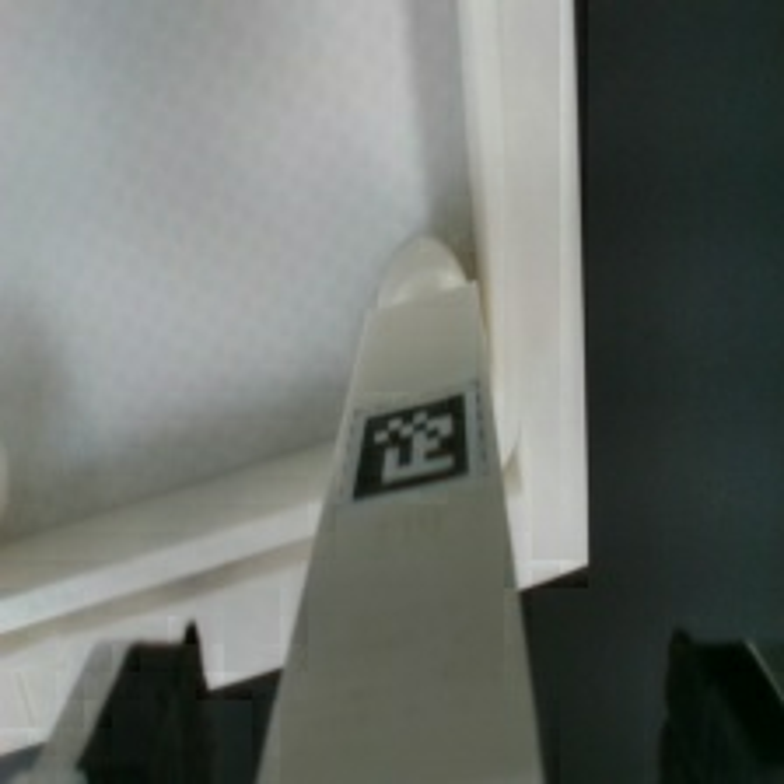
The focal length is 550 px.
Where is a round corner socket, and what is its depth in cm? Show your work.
Pixel: (421, 267)
Opposite edges: (386, 278), (453, 258)
Apparent span = √((453 − 386)² + (278 − 258)²) = 70 px
Real span ≈ 2.2 cm
Distance from the camera = focal length × real span / apparent span = 550 × 2.2 / 70 = 17.3 cm
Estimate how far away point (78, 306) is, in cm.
18.5
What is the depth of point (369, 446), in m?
0.11
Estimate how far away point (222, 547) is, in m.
0.18
